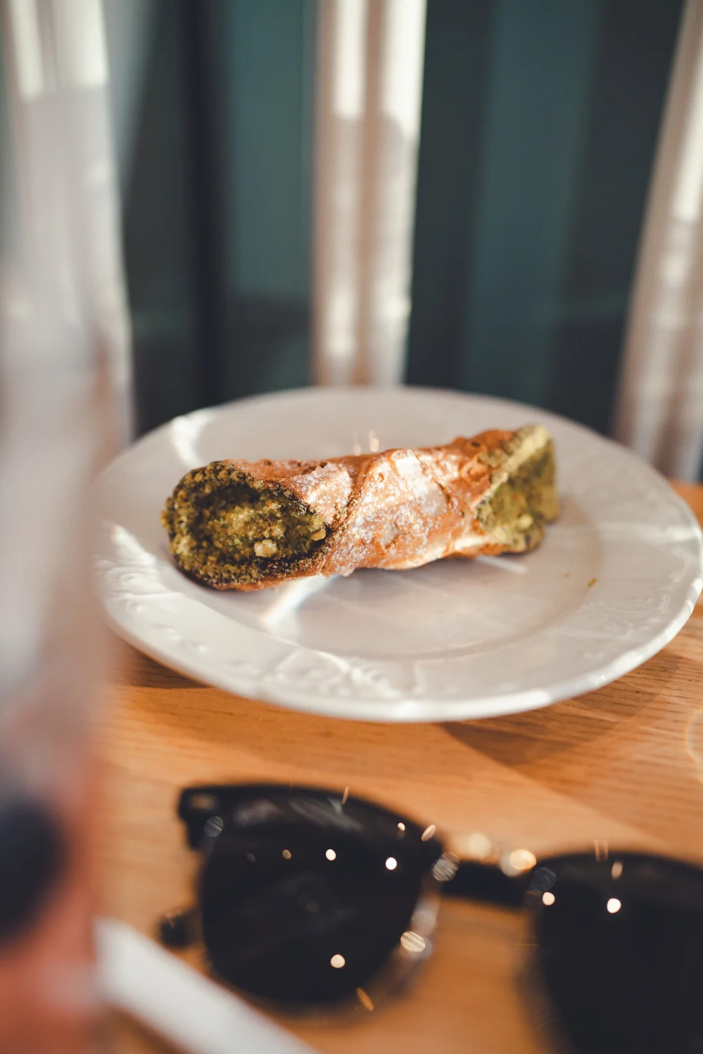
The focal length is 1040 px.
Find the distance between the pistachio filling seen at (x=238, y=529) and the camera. 27.7 centimeters
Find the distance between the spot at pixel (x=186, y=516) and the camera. 28.3 centimeters
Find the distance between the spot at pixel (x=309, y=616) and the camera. 28.0 centimeters
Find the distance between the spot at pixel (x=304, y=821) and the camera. 22.7 centimeters
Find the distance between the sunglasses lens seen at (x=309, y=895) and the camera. 21.3 centimeters
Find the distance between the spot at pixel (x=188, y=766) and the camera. 24.0 centimeters
